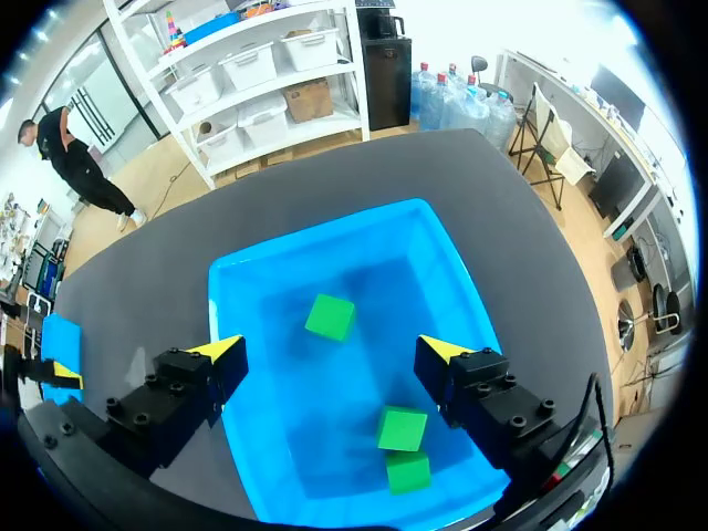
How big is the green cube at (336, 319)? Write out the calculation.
True span ≈ 3.1 cm
Opposite edges: (311, 310), (351, 324)
Apparent span = √((351 − 311)² + (324 − 310)²) = 42 px
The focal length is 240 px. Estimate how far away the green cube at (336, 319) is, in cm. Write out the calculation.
Depth = focal length × true span / apparent span = 240 × 3.1 / 42 = 17.7 cm
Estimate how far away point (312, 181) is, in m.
0.284
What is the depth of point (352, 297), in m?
0.203
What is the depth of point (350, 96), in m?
1.382
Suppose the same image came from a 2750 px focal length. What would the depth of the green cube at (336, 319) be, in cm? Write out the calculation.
Depth = focal length × true span / apparent span = 2750 × 3.1 / 42 = 203.0 cm
